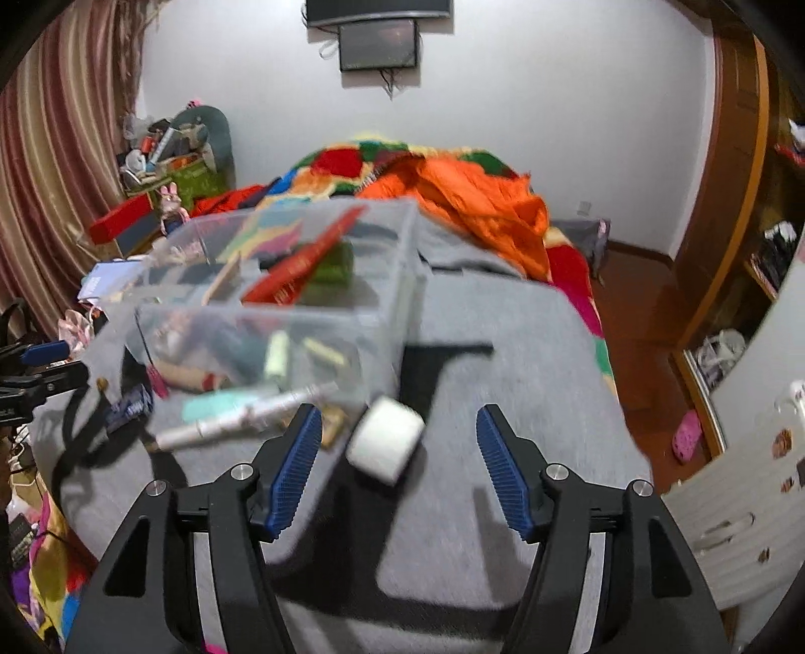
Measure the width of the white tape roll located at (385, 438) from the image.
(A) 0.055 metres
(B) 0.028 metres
B
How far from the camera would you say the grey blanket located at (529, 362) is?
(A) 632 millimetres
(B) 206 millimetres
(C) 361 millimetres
B
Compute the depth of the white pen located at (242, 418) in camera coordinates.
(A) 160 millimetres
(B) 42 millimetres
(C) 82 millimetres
A
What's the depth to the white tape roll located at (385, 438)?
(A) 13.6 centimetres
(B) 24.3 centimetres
A
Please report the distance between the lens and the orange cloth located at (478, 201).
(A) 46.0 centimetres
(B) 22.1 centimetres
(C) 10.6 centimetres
A
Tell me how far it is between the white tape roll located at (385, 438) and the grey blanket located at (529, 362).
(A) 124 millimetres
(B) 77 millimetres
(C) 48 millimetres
A
